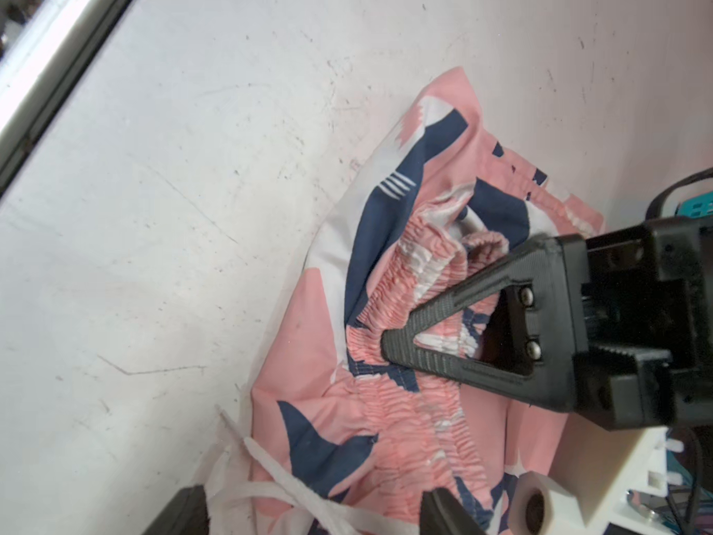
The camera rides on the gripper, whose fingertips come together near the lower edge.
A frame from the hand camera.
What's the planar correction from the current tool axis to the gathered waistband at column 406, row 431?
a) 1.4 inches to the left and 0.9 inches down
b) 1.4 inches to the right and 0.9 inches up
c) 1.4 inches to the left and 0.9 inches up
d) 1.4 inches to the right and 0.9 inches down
d)
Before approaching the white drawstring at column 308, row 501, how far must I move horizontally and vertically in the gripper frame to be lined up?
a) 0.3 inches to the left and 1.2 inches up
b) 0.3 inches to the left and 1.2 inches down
b)
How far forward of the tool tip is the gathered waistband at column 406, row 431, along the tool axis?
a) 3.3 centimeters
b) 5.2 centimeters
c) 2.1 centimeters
b)
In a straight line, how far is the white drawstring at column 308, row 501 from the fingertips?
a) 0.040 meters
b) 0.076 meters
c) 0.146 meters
a)
